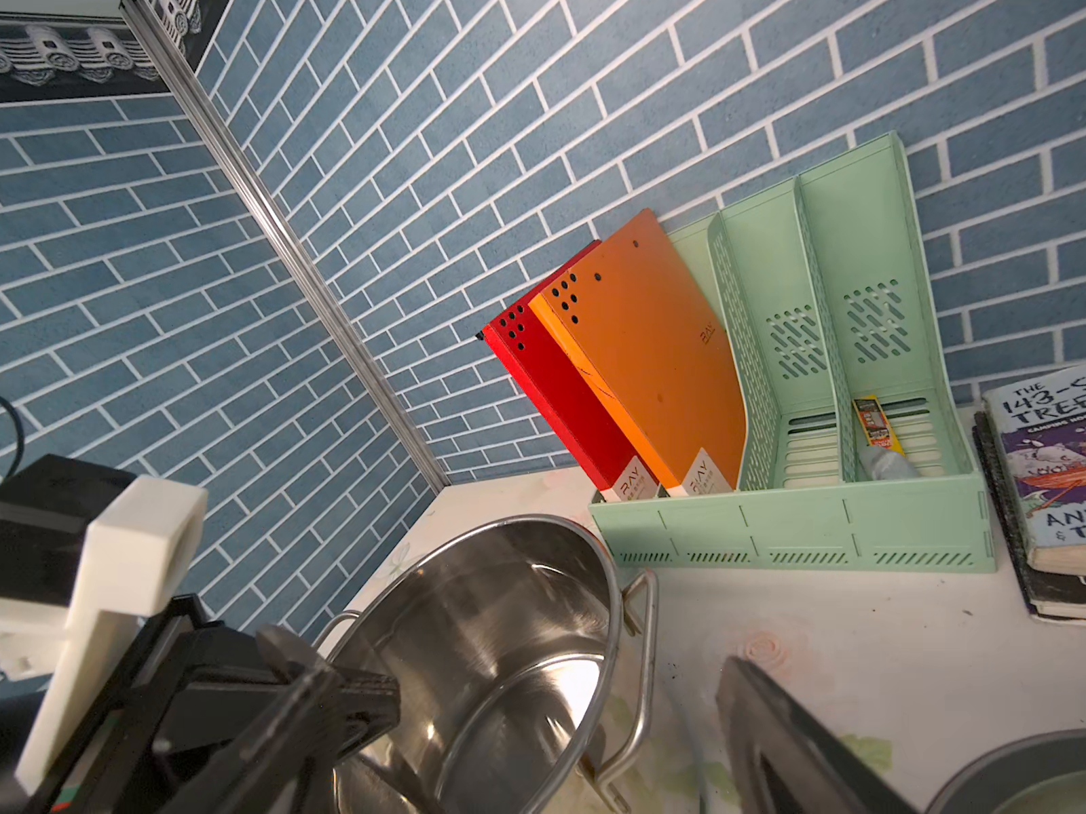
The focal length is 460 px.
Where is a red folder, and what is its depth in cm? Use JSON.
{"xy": [526, 349], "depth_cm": 45.5}
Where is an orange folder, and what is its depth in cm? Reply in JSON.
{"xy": [626, 312], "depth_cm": 44.8}
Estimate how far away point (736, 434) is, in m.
0.51
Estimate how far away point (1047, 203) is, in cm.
40.5
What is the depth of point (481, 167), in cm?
64.9
